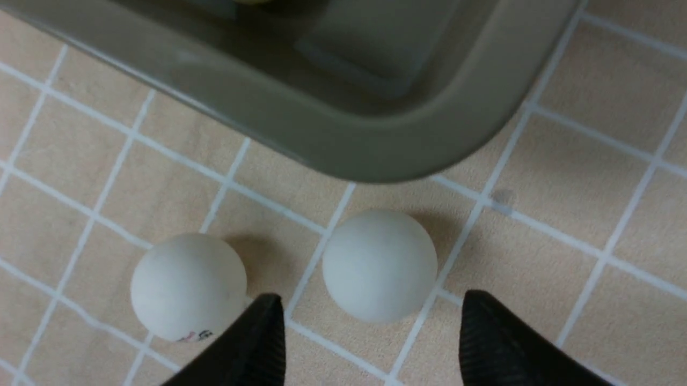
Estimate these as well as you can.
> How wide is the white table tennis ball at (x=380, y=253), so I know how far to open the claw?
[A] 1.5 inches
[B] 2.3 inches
A
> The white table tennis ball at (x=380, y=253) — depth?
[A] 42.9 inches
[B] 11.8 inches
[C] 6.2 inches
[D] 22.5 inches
C
